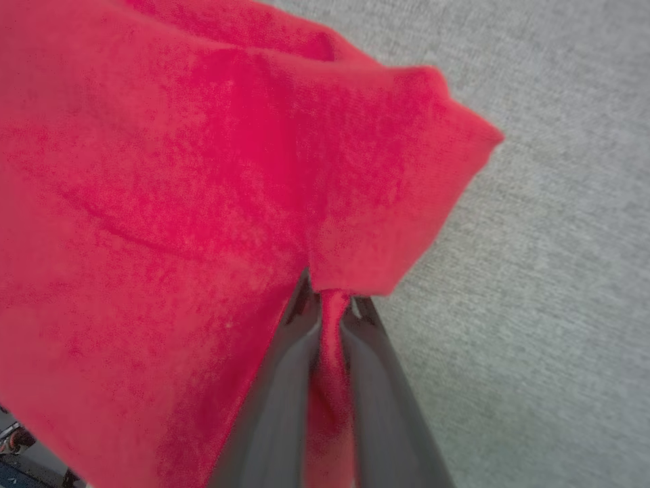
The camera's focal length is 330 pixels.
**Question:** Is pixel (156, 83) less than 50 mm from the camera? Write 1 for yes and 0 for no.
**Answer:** 0

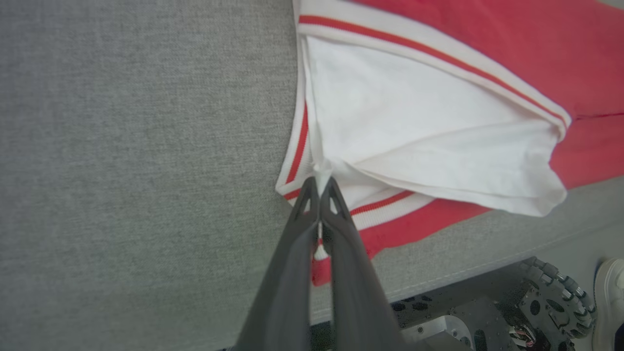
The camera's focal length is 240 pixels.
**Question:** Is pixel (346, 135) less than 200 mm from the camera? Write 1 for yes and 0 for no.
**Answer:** 1

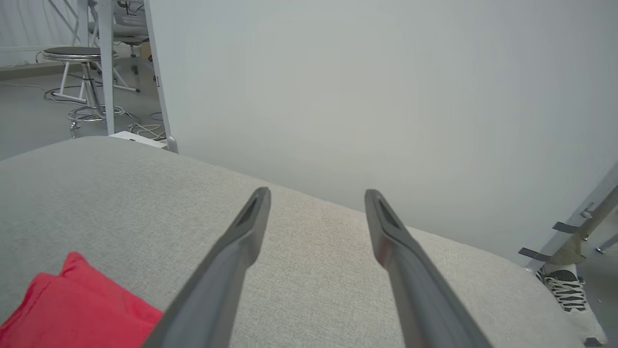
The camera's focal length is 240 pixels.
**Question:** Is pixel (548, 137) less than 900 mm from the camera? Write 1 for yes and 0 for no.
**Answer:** 1

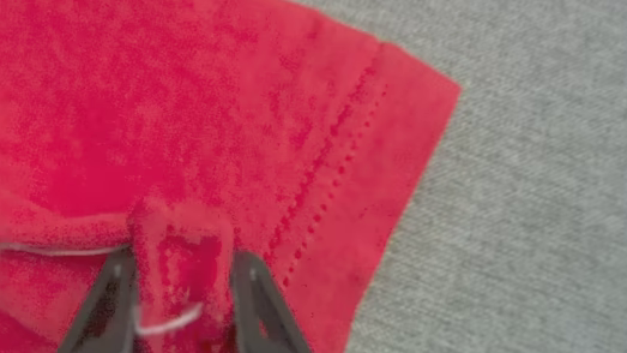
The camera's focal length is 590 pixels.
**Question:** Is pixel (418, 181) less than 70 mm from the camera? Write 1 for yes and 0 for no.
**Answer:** 0

